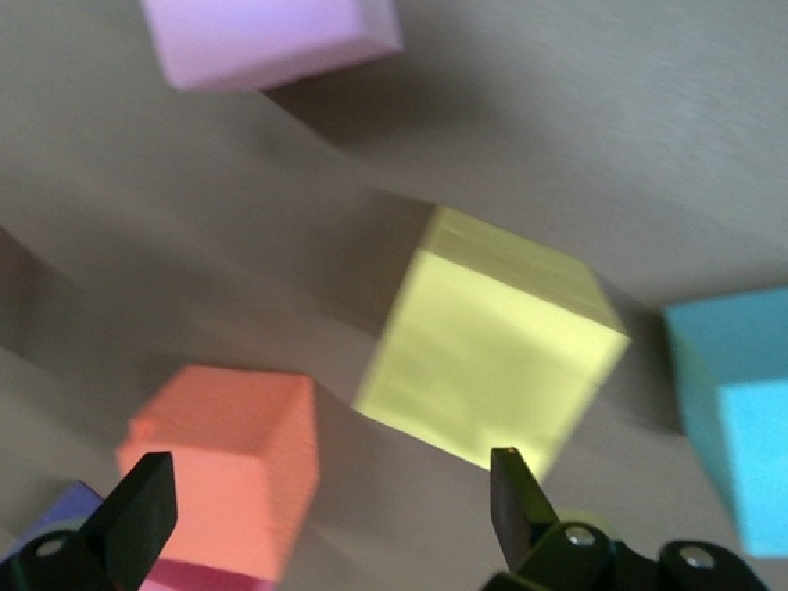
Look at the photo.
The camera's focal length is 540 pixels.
The TCP must translate sideways to align with the light blue cube located at column 755, row 411, by 117 millimetres right.
With respect to the fingers, the yellow cube located at column 491, row 357 is located on the right.
To line up on the light blue cube located at column 755, row 411, the camera view shows the gripper should go up.
In end-effector coordinates, the vertical delta from the gripper's pointing axis to the yellow cube located at column 491, row 357 is 33 millimetres up.
